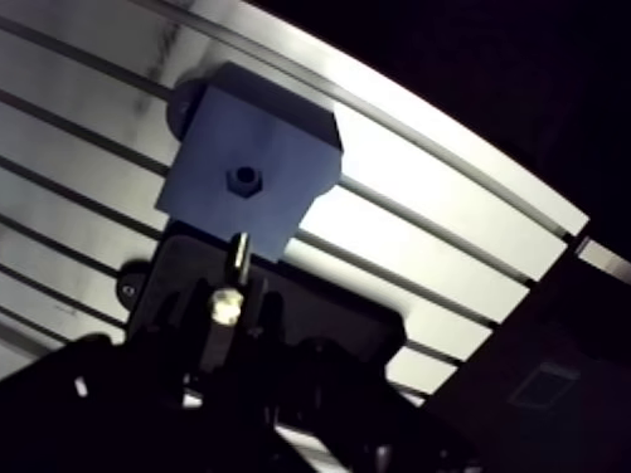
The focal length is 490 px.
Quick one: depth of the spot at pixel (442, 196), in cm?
32.9 centimeters.

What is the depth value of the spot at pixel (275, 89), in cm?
Roughly 26.9 centimeters.

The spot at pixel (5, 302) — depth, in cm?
The spot at pixel (5, 302) sits about 36.7 centimeters away.

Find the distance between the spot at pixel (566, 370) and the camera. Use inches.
The depth is 73.3 inches.

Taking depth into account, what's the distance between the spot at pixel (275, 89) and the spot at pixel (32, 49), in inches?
Around 6.7 inches, point to point.

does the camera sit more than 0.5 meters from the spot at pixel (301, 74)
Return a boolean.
False

